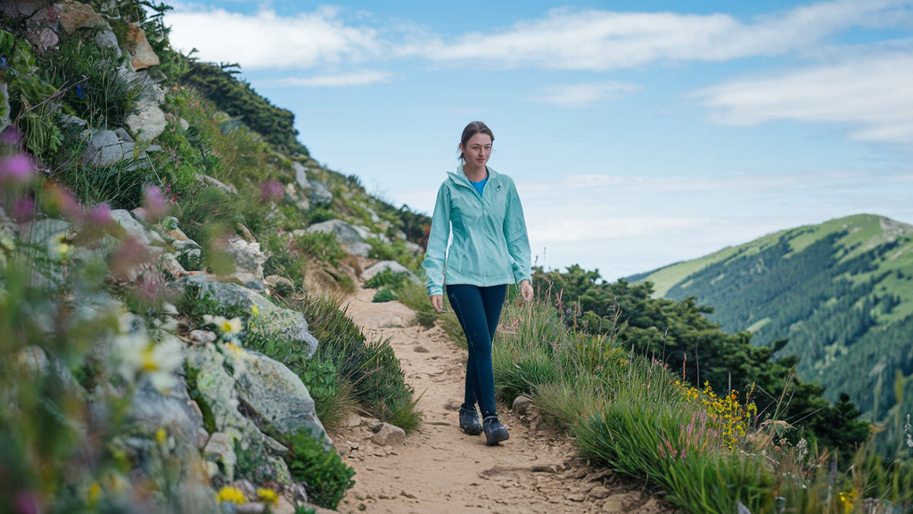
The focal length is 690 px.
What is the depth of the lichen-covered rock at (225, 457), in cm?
348.2
